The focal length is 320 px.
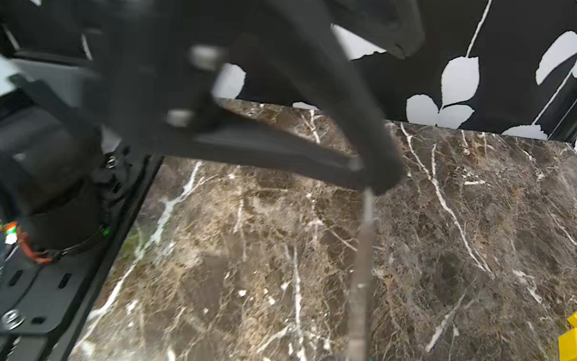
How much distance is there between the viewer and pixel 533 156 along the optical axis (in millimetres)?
506

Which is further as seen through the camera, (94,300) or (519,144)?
(519,144)

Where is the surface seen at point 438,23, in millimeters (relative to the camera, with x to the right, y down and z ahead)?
(245, -237, 481)

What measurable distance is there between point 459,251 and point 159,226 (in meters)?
0.362

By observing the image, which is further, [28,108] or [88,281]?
[88,281]

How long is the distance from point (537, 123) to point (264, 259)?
23.97 inches

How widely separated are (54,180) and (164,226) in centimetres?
12.3

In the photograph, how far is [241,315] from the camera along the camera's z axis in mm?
323

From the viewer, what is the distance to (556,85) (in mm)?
518

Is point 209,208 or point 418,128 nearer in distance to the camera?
point 209,208

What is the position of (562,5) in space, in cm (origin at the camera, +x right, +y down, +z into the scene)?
(43.4, -26.0, 43.5)

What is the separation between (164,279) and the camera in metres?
0.347

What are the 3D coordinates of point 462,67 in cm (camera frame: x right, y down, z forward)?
(31.3, -18.9, 52.2)

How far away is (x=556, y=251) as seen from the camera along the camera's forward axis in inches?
14.74

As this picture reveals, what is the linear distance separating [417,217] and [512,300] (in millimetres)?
144

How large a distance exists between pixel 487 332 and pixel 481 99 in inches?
16.59

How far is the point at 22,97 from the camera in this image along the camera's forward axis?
28.1 centimetres

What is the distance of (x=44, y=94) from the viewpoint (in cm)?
28.9

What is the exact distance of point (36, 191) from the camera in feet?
0.921

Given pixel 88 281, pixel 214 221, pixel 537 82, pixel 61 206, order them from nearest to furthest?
pixel 61 206, pixel 88 281, pixel 214 221, pixel 537 82

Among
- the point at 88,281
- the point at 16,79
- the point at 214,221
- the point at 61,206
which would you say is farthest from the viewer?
the point at 214,221

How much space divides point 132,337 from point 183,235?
104 millimetres

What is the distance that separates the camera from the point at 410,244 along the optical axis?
1.244 feet
